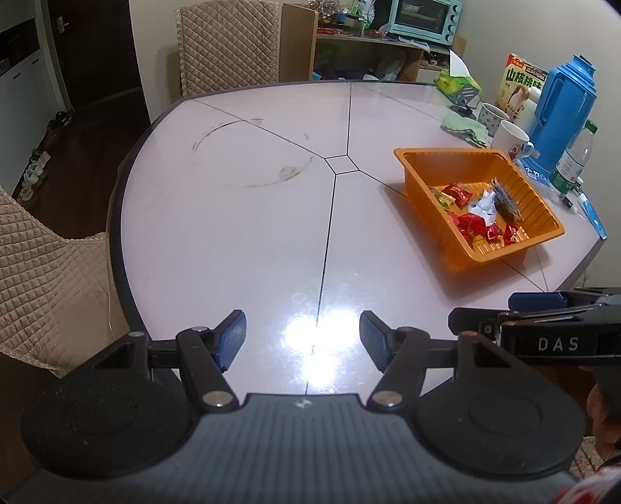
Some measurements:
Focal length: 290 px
Judging by eye, the spot at pixel x=522, y=274 is 14 inches from the camera.
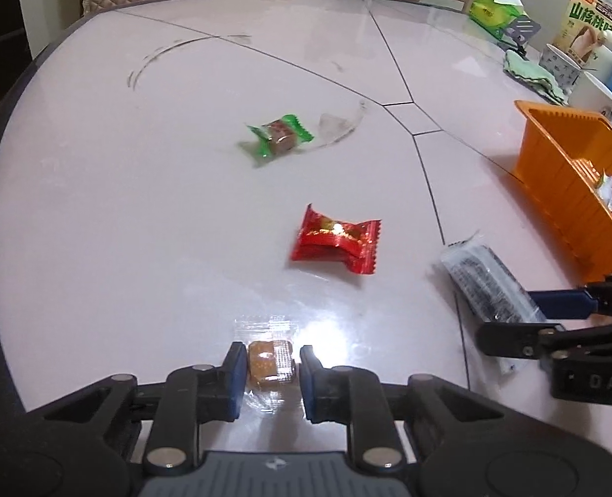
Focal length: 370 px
Judging by eye, the spot at pixel x=146, y=94 is 11 inches from the camera.
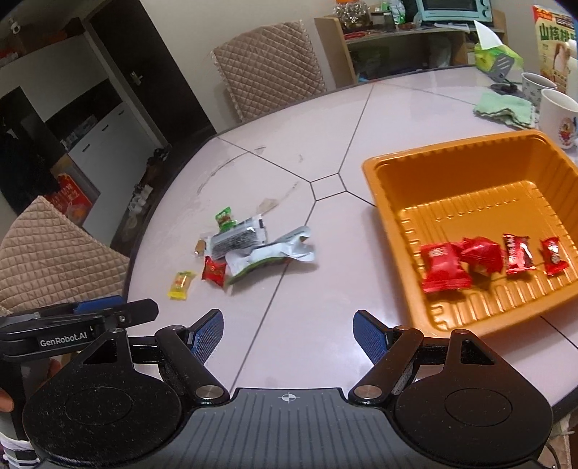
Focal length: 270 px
Judging by eye, the spot at pixel x=115, y=123 is 84 inches from the camera.
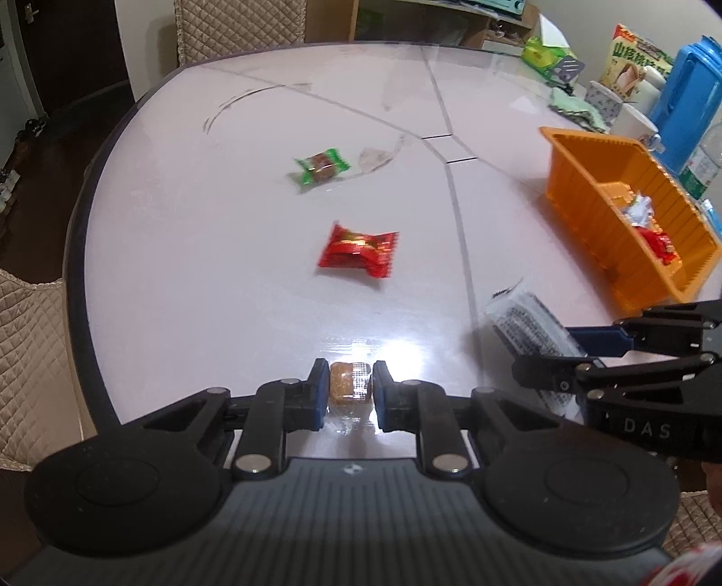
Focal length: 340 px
Judging by eye, the spot at pixel x=79, y=357 is 7 inches from the camera.
